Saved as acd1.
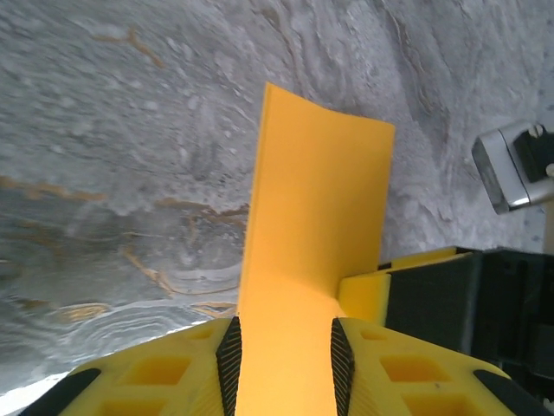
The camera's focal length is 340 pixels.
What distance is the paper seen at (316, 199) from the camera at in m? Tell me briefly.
It's about 0.175 m away.
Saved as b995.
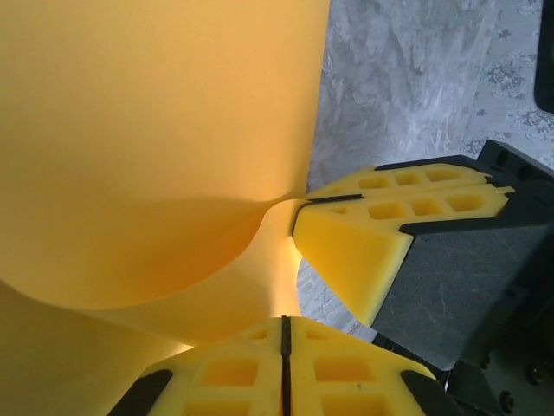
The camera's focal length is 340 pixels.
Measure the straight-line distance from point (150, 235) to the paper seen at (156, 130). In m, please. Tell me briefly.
0.021 m or so.
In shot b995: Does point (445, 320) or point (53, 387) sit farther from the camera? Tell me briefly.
point (445, 320)
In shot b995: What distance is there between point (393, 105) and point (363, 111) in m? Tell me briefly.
roughly 0.044 m
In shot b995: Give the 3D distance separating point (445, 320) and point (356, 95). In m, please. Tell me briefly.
Estimated: 0.091 m.
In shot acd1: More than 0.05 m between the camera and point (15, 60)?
yes
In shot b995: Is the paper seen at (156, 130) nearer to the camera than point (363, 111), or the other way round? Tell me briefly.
The paper seen at (156, 130) is nearer.
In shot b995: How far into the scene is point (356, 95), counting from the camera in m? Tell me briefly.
That's 0.139 m.
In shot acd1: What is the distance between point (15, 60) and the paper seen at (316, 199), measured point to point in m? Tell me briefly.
It comes to 0.128 m.
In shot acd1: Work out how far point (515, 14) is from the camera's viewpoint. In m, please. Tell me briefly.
I'd estimate 0.405 m.
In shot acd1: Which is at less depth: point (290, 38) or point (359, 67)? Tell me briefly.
Point (290, 38) is closer to the camera.
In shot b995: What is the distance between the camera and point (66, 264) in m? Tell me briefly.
About 0.057 m.
